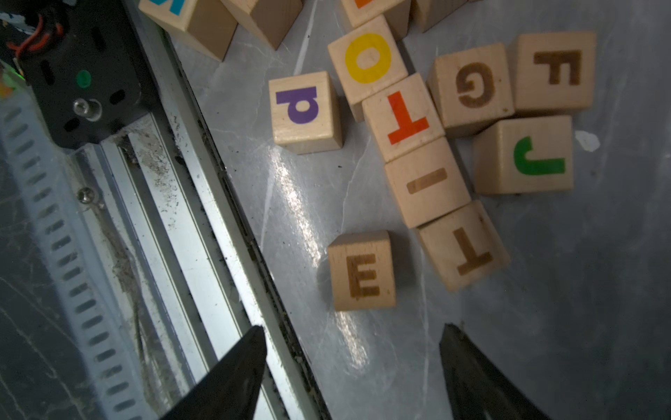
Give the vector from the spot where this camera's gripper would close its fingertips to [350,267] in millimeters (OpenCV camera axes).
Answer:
(2, -23, 14)

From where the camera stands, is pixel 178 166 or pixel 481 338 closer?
pixel 481 338

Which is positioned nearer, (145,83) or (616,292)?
(616,292)

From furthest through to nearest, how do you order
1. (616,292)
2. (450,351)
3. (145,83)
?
1. (145,83)
2. (616,292)
3. (450,351)

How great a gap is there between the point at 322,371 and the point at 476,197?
5.17 inches

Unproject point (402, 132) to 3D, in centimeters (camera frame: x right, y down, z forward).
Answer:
(2.5, -3.0, 10.4)

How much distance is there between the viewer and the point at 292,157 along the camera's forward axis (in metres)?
0.14

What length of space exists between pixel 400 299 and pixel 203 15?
18.0cm

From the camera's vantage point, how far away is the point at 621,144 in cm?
11.9

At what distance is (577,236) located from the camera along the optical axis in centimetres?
12.3

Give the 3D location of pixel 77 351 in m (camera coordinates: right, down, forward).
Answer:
(-0.181, 0.092, 0.158)

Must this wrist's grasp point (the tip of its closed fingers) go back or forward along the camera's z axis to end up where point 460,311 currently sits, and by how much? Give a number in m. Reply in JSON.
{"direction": "forward", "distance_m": 0.036}

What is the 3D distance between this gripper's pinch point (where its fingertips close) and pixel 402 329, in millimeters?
55

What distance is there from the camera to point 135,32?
151mm

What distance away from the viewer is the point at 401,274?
13.5cm

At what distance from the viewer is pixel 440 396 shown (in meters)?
0.14

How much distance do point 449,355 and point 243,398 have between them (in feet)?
0.24

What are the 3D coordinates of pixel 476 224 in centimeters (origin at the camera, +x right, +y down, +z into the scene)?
(5.7, 0.8, 10.2)

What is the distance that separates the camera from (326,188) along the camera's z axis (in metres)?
0.14

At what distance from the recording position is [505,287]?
128mm

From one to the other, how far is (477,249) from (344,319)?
0.08 m

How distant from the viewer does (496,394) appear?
0.203ft

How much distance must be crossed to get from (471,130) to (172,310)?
20.5cm

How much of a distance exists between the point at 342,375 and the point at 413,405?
44 millimetres

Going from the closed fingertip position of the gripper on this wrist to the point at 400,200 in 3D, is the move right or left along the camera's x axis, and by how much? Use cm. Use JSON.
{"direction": "right", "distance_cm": 2.4}

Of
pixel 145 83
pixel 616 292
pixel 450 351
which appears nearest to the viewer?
pixel 450 351
